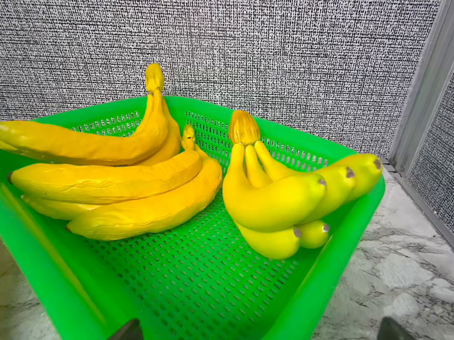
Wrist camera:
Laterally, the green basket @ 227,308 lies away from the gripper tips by 31 millimeters to the left.
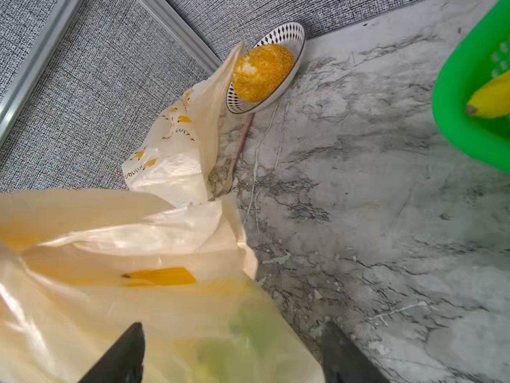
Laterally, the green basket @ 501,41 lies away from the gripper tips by 194 millimeters to the right.
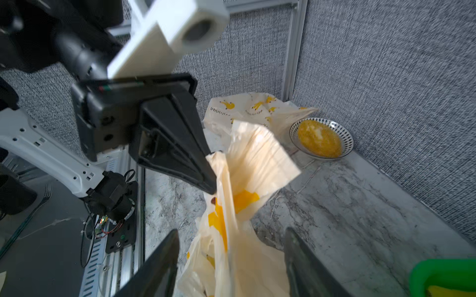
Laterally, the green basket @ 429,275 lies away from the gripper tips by 317 millimeters to the right.
